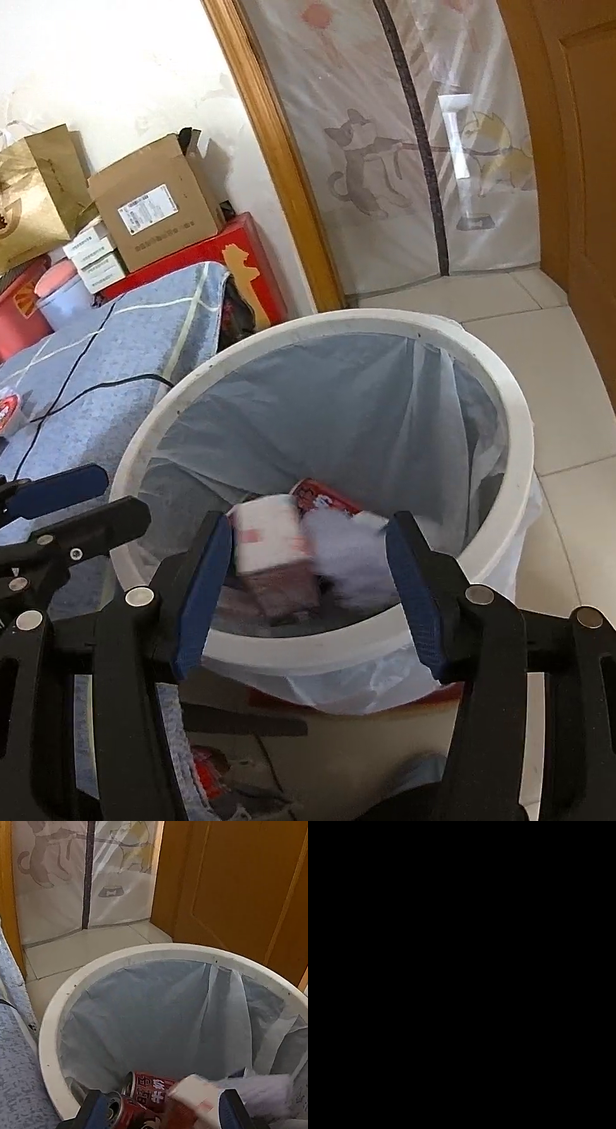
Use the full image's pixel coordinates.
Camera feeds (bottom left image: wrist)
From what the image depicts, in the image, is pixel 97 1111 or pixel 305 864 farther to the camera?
pixel 305 864

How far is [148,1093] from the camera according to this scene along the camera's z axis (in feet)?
0.845

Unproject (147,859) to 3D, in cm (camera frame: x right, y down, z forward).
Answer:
(-3.9, -62.7, 138.6)

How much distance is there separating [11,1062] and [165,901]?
1.360 m

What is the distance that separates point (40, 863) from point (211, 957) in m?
1.086

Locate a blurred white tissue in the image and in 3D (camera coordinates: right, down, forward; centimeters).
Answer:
(262, 1087), at (8.1, 8.2, 18.1)

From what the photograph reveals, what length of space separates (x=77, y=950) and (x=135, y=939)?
0.311 metres

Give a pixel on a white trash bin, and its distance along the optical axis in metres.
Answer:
(47, 1033), 0.176 metres

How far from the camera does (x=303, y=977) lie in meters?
0.643

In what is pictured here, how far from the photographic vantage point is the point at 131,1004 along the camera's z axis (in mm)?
285

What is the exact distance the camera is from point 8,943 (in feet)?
3.011

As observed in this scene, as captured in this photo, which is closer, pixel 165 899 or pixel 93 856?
pixel 93 856

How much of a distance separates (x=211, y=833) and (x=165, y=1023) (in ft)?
3.109

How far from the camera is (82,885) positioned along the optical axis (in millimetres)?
1272

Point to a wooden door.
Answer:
[262, 845]

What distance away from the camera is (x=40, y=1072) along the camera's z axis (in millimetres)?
154

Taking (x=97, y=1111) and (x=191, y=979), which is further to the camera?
(x=191, y=979)

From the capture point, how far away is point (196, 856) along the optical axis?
1.104m

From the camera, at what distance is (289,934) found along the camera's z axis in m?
0.674

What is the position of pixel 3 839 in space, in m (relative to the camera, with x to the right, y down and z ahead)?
(-0.471, -0.454, 0.704)
